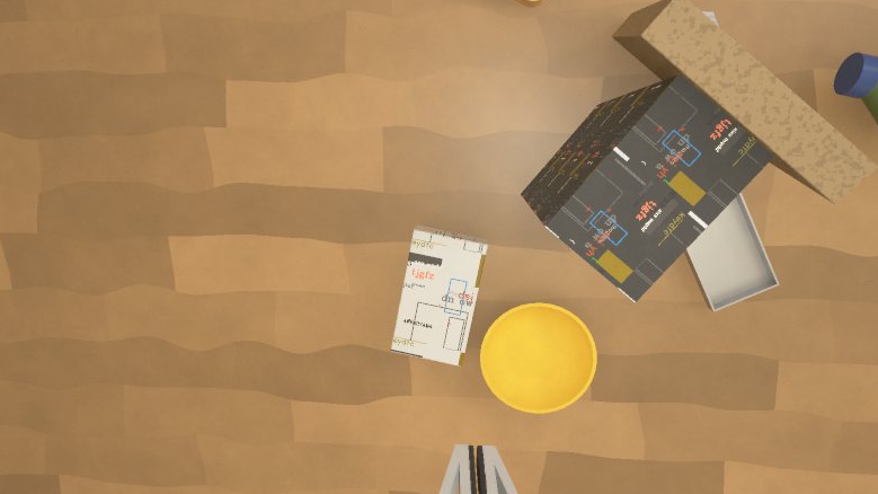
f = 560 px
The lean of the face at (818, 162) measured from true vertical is 77°.
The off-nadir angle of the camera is 11°.
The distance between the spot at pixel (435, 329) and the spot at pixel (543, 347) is 9.7 cm.
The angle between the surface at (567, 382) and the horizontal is 40°.
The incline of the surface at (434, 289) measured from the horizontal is 0°.
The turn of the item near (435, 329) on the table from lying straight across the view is 79°.
